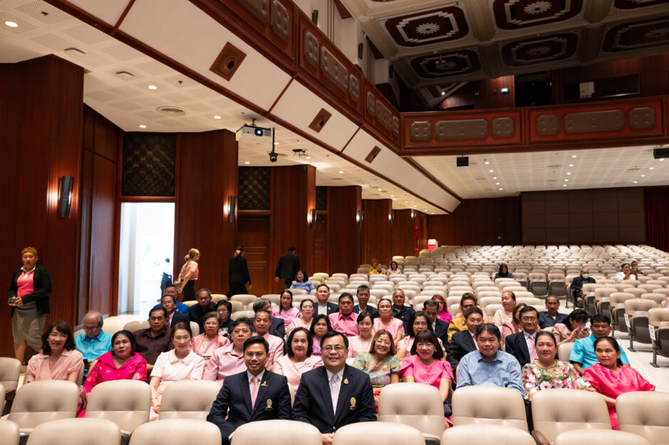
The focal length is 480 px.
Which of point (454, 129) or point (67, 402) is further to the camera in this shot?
point (454, 129)

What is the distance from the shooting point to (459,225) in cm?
2568

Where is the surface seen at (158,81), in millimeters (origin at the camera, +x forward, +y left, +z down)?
(6150, 2267, -1818)

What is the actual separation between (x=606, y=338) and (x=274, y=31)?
18.3 ft

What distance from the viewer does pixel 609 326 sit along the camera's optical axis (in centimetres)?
437

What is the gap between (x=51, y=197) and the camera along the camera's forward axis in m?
5.50

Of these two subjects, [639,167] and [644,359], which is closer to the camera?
[644,359]

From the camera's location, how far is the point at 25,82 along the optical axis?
5.67m

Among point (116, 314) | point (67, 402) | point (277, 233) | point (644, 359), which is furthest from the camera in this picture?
point (277, 233)

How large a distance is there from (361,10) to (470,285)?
23.4ft

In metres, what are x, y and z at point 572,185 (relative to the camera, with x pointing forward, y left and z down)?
(20.64, -10.27, -1.59)

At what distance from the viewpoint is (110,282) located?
8.39 meters

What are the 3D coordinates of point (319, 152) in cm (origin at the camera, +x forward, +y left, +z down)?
(1051, 33, -153)

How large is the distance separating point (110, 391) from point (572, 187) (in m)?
21.7

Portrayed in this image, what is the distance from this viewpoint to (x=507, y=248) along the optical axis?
2019 cm

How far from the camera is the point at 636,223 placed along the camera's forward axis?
21112 millimetres

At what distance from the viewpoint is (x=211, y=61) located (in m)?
5.92

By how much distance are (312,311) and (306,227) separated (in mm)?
6303

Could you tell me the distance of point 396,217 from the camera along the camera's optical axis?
24.0m

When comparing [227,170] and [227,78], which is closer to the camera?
[227,78]

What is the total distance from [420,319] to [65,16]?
448cm

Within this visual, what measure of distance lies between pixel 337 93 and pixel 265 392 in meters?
6.80

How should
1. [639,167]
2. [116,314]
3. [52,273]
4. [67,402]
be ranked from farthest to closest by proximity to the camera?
[639,167]
[116,314]
[52,273]
[67,402]
